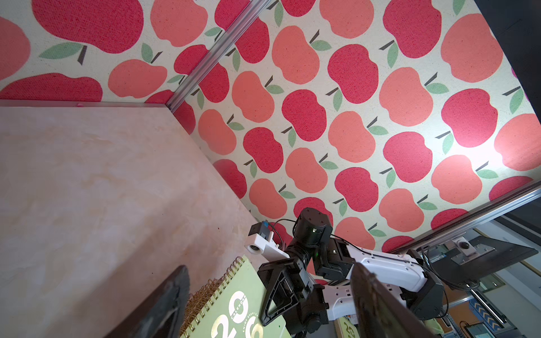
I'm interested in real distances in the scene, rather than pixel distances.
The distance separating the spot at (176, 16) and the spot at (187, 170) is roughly 0.392 m.
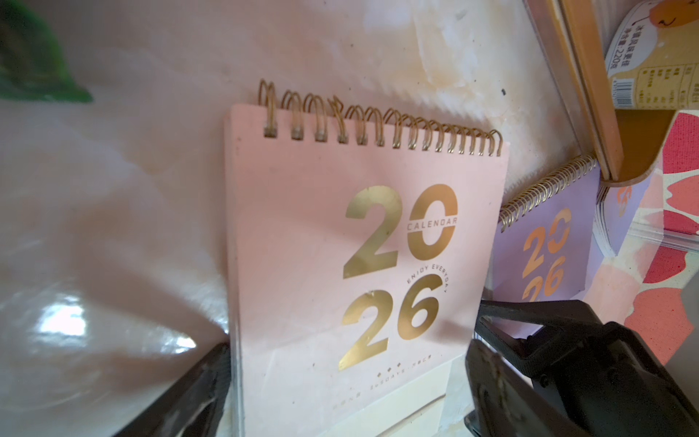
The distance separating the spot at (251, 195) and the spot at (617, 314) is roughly 0.763 m.
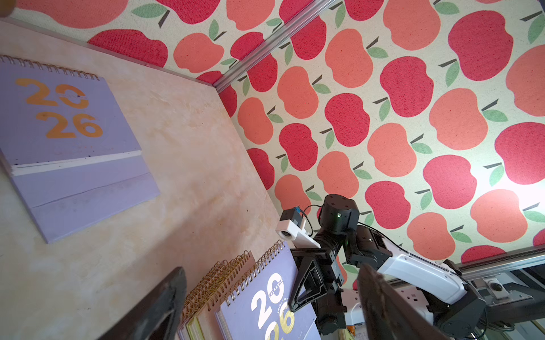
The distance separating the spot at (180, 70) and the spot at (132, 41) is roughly 0.186 m.
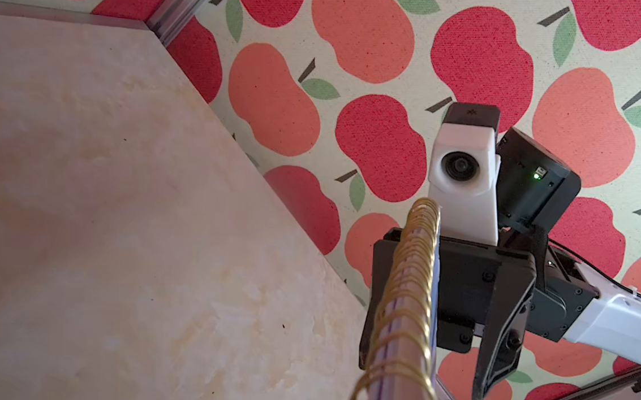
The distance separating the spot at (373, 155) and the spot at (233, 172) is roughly 0.238 m.
